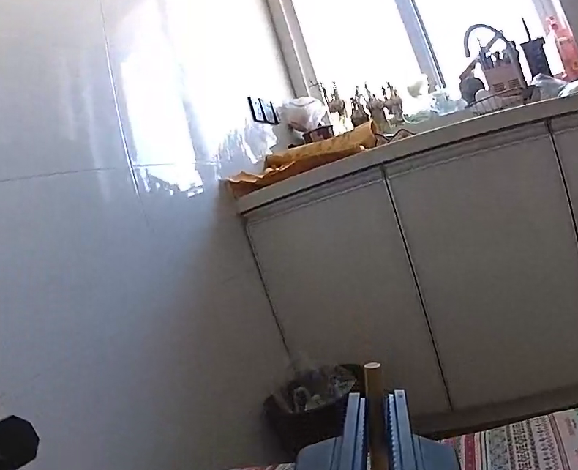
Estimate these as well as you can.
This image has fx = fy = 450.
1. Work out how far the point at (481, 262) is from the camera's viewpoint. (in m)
0.966 m
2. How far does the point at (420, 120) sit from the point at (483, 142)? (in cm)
65.1 cm
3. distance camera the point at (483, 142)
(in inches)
36.6 in
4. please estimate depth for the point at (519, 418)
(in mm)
973 mm
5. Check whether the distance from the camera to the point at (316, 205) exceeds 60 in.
No
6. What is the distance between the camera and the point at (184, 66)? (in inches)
45.4 in
